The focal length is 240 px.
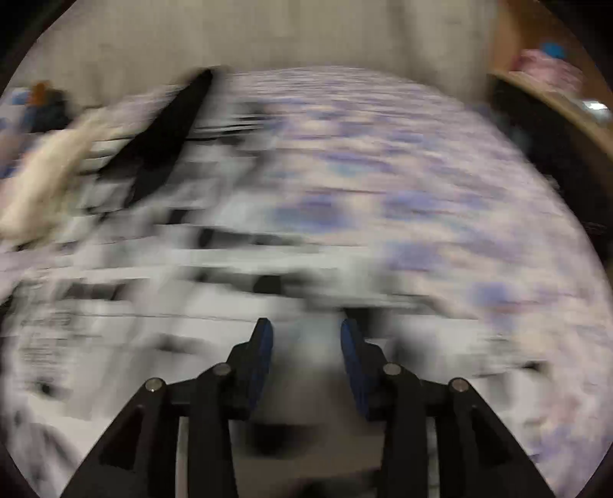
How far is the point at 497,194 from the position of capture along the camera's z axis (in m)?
0.262

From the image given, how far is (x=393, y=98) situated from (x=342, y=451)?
0.682m

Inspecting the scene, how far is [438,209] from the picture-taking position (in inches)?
8.98

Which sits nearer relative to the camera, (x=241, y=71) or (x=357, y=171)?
(x=357, y=171)

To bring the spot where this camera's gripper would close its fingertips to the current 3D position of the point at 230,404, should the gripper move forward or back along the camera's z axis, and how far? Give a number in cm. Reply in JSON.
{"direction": "back", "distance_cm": 6.4}

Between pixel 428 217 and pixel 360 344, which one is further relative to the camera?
pixel 428 217

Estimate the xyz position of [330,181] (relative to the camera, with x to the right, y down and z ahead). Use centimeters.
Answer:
(2.4, -8.8, 24.0)

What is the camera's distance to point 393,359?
127 millimetres

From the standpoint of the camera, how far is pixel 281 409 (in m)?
0.108

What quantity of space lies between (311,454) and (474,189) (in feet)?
1.182

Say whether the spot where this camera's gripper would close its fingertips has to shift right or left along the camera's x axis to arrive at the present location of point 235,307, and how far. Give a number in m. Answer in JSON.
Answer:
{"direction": "left", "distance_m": 0.047}

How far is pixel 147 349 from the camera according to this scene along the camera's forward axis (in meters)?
0.116

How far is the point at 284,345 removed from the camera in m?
0.131

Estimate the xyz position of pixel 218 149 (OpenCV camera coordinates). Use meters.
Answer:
(-0.116, -0.150, 0.266)

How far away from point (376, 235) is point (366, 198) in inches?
2.10

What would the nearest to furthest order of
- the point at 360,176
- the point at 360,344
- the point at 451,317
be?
the point at 360,344 → the point at 451,317 → the point at 360,176

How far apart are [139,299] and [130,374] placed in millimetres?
55

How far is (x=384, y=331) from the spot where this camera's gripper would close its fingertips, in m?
0.049

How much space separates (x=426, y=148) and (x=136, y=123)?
66.6 centimetres

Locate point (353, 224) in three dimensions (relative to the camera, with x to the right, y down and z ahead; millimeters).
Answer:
(40, -34, 199)

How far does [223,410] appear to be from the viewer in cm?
6.1

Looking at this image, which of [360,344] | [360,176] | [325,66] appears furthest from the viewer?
[325,66]

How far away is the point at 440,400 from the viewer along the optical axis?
2.50 inches

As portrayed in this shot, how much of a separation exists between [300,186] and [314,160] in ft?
0.195

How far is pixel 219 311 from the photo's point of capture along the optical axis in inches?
5.46

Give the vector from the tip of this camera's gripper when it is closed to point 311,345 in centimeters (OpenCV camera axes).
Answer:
(0.1, 1.1, 0.3)

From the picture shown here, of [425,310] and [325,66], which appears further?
[325,66]
